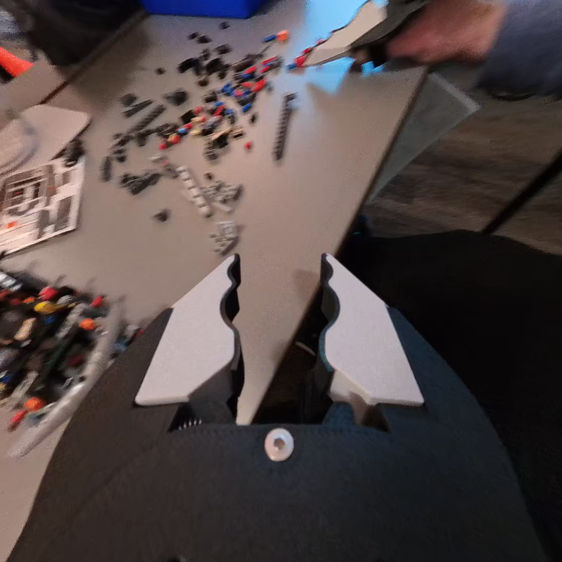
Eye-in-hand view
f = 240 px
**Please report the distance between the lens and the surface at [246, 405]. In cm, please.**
Maybe 17.4 centimeters.

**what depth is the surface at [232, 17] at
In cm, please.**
Approximately 42.6 centimeters.

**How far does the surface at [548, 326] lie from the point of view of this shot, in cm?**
Its depth is about 21.1 centimeters.

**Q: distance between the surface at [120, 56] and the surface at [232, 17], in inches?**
It comes to 8.7 inches.

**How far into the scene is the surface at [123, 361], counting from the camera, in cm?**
7.1 centimeters or so.

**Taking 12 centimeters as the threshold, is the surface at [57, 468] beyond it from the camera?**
Nope.

